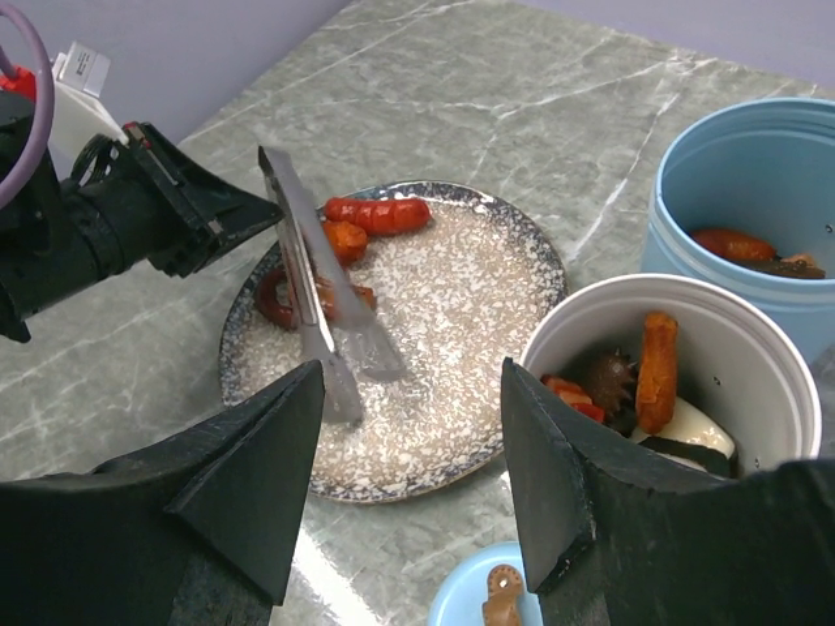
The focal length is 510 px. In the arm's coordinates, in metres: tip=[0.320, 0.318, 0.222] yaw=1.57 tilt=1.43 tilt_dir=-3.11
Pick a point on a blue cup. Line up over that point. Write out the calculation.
Blue cup: at (749, 170)
Spot straight below the gripper: (504, 508)
Gap right in the picture ≈ 0.157 m
Gap up in the picture ≈ 0.146 m
Picture right, in the arm's axes = (cos(yaw), sin(yaw)) = (cos(1.57), sin(1.57)) = (0.001, 1.000)
Picture up, in the arm's axes = (-sin(yaw), cos(yaw)) = (-1.000, 0.001)
Move = gap right × picture right + gap up × picture up = 0.157 × (0.001, 1.000) + 0.146 × (-1.000, 0.001) = (-0.146, 0.157) m
Target = tip + move = (0.320, 0.318) + (-0.146, 0.157) = (0.174, 0.475) m
Distance to move = √((-0.146)² + 0.157²) = 0.214 m
Lined up to begin with (within 0.02 m)? 0.214 ≥ 0.02, so no
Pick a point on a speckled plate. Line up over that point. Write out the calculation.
Speckled plate: at (465, 287)
Spot straight below the gripper: (504, 508)
Gap right in the picture ≈ -0.018 m
Gap up in the picture ≈ 0.163 m
Picture right, in the arm's axes = (cos(yaw), sin(yaw)) = (cos(1.57), sin(1.57)) = (0.001, 1.000)
Picture up, in the arm's axes = (-sin(yaw), cos(yaw)) = (-1.000, 0.001)
Move = gap right × picture right + gap up × picture up = -0.018 × (0.001, 1.000) + 0.163 × (-1.000, 0.001) = (-0.163, -0.018) m
Target = tip + move = (0.320, 0.318) + (-0.163, -0.018) = (0.157, 0.300) m
Distance to move = √((-0.163)² + (-0.018)²) = 0.164 m
Lined up to begin with (within 0.02 m)? 0.164 ≥ 0.02, so no
